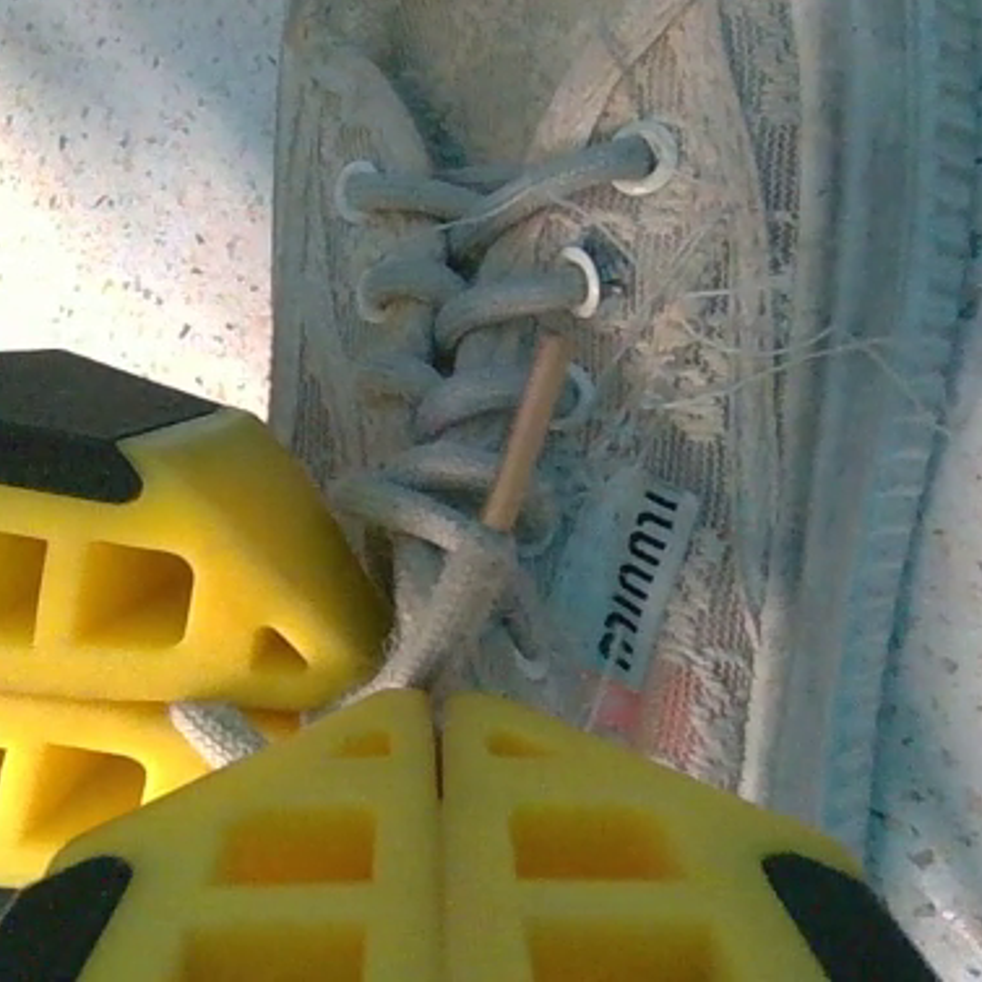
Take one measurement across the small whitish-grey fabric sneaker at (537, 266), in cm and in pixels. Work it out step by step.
True size ~ 9.6 cm
Endpoints: (276, 247), (957, 297)
Size in pixels = sqrt((957 - 276)**2 + (297 - 247)**2) = 683 px
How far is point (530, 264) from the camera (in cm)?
12.8
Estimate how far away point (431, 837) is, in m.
0.065
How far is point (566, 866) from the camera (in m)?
0.072
